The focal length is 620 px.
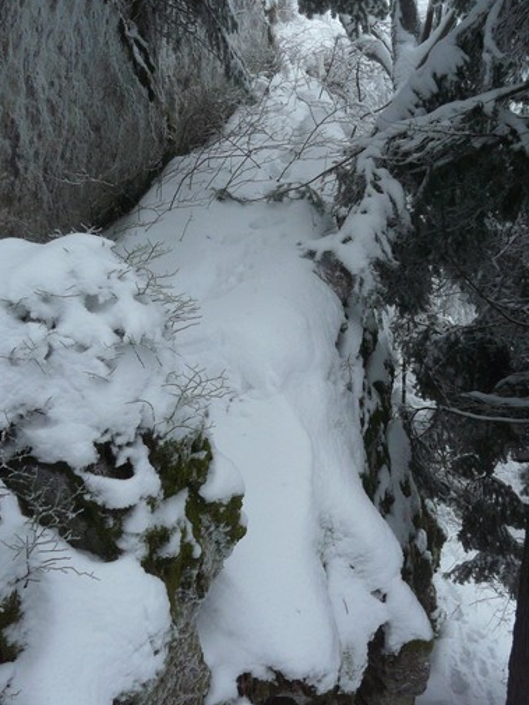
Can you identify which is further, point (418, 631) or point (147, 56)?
point (147, 56)

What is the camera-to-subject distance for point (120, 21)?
5810 millimetres

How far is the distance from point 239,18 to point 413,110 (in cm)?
448

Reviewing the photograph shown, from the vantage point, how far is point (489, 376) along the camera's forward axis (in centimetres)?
623

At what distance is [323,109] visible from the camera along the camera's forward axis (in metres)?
8.00

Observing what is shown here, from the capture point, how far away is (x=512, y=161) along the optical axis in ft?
14.5

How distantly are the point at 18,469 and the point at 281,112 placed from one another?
6.37 m

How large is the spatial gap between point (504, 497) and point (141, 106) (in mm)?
5296

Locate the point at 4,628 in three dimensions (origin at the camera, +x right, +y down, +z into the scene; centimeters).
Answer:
(-97, 104, 234)

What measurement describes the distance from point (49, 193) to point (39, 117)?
0.62 meters

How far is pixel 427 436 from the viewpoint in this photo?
6.60 m

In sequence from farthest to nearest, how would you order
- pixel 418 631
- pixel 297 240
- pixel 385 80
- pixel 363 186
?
pixel 385 80, pixel 297 240, pixel 363 186, pixel 418 631

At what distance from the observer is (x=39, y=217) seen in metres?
5.46

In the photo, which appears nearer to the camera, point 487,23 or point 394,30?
point 487,23

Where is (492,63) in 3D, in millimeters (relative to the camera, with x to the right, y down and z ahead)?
(1602, -2033, 4357)

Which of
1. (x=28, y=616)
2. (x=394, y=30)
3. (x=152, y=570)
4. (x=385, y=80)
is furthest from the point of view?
(x=385, y=80)

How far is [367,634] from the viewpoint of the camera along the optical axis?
3869 millimetres

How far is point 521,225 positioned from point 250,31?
5.05m

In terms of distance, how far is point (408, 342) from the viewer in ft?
22.1

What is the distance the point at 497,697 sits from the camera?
6720 mm

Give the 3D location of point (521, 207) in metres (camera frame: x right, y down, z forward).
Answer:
(2.00, -1.13, 4.80)

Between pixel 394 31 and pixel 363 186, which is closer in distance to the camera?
pixel 363 186

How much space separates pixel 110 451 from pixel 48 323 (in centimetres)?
70
